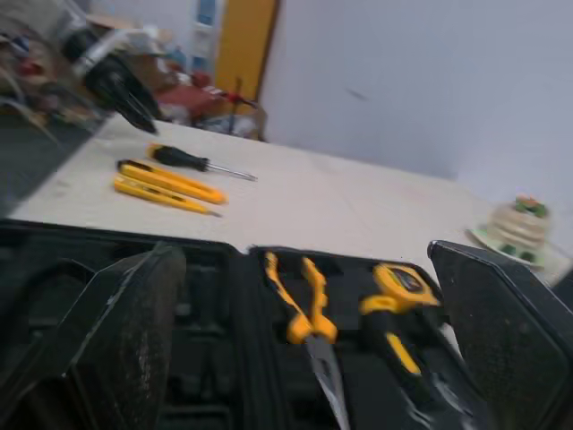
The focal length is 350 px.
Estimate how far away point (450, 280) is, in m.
0.089
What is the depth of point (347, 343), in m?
0.254
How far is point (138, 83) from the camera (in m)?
0.472
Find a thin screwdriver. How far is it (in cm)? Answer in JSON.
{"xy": [170, 156], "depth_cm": 49.7}
